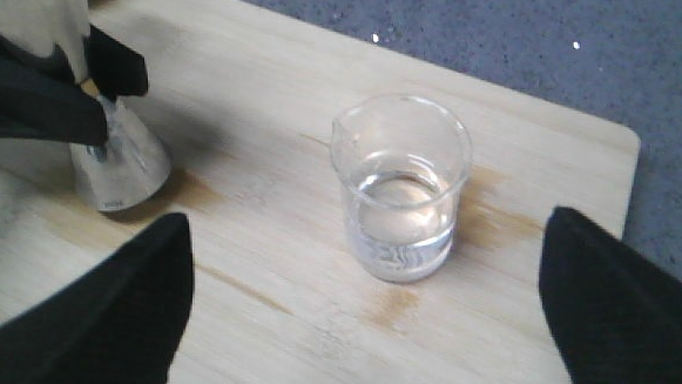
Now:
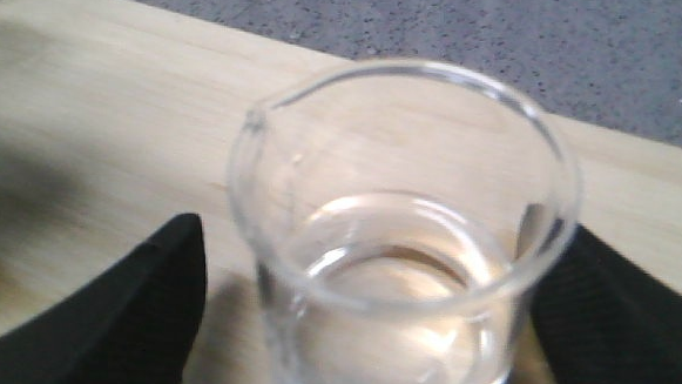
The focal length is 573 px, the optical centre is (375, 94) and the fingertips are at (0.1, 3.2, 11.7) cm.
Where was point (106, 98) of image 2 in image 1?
[227, 75]
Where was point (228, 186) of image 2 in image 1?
[309, 136]
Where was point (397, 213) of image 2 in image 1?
[401, 159]
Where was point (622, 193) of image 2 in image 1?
[536, 141]
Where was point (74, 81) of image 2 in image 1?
[204, 63]
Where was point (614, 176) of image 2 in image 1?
[532, 130]
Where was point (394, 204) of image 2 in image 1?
[399, 155]
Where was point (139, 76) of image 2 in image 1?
[243, 59]
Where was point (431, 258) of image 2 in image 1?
[418, 180]
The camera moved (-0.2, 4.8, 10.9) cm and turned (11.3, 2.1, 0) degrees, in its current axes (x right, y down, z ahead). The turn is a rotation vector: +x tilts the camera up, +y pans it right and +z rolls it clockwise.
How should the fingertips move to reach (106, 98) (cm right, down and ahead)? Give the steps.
Same point in image 1: (227, 75)
Lens distortion: small
With the camera's turn undone = (227, 75) rotated by (-11.3, -2.1, 0) degrees = (202, 189)
Shift in x = 202 − 106 = 96 px
Pixels from centre = 202 − 375 = -173 px
Depth = (focal length × move right − pixels from centre × move ahead) ÷ shift = (573 × (-0.2) − (-173) × 10.9) ÷ 96 = (-114.6 − (-1885.7)) ÷ 96 = 1771.1 ÷ 96 = 18.4 cm
Right of the camera = (x − centre x) × depth ÷ focal length = (106 − 375) × 18.4 ÷ 573 = -8.6 cm
Down from the camera = (y − centre y) × depth ÷ focal length = (98 − 94) × 18.4 ÷ 573 = 0.1 cm
Offset = (right, down, depth) − fingertips = (-8.6, 0.1, 18.4) − (0.1, 3.2, 11.7) = (-8.7, -3.1, 6.7) cm
Is that point where the fingertips would close? no
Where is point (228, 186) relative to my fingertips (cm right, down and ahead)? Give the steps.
Same point in image 1: (309, 136)
Lens distortion: small
With the camera's turn undone = (309, 136) rotated by (-11.3, -2.1, 0) degrees = (285, 253)
Shift in y = 253 − 186 = 67 px
Pixels from centre = 253 − 94 = 159 px
Depth = (focal length × move down − pixels from centre × move ahead) ÷ shift = (573 × 4.8 − 159 × 10.9) ÷ 67 = (2750.4 − 1733.1) ÷ 67 = 1017.3 ÷ 67 = 15.2 cm
Right of the camera = (x − centre x) × depth ÷ focal length = (228 − 375) × 15.2 ÷ 573 = -3.9 cm
Down from the camera = (y − centre y) × depth ÷ focal length = (186 − 94) × 15.2 ÷ 573 = 2.4 cm
Offset = (right, down, depth) − fingertips = (-3.9, 2.4, 15.2) − (0.1, 3.2, 11.7) = (-4.0, -0.8, 3.5) cm
Is that point where the fingertips would close? no
